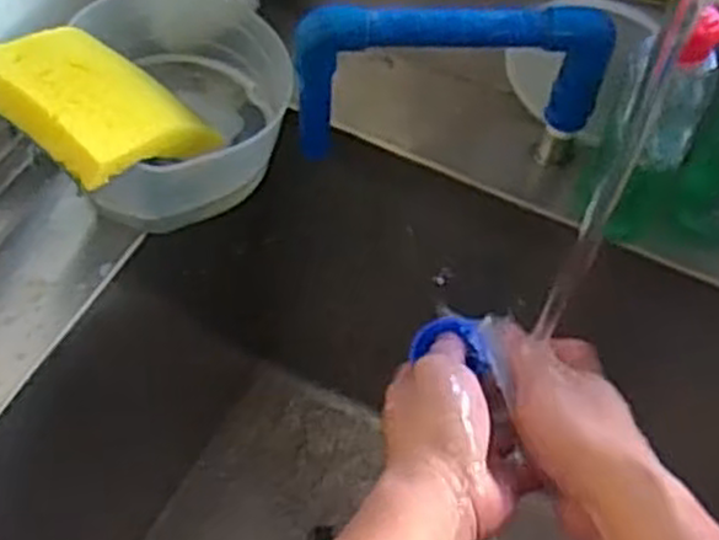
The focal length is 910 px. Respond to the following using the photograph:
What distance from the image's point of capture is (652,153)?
1.709 ft

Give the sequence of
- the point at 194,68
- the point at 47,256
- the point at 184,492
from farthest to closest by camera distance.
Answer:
the point at 184,492 → the point at 194,68 → the point at 47,256

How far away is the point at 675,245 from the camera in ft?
1.905

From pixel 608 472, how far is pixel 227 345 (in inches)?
21.26

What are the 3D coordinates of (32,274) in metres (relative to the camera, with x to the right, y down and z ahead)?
(-0.199, 0.003, 0.540)

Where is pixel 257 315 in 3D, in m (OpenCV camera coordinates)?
(-0.101, 0.045, 0.894)

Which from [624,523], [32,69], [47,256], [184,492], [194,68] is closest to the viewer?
[624,523]

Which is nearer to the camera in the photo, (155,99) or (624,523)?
(624,523)

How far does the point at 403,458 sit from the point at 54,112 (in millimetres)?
249

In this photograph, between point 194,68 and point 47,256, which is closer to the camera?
point 47,256

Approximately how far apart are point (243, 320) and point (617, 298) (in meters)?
0.368

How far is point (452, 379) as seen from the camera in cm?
45.6

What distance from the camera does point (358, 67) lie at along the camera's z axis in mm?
656

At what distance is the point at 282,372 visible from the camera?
918 mm

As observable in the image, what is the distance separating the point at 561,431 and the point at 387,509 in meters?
0.100

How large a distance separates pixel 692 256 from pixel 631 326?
35.0 centimetres

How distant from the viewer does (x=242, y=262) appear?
0.863 m

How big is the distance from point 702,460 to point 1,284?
0.685 meters

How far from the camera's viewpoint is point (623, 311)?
0.924 m

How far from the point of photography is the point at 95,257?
572 mm

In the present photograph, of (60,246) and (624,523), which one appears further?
(60,246)

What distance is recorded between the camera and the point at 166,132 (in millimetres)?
509

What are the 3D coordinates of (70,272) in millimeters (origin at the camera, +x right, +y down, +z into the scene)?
(-179, 1, 553)
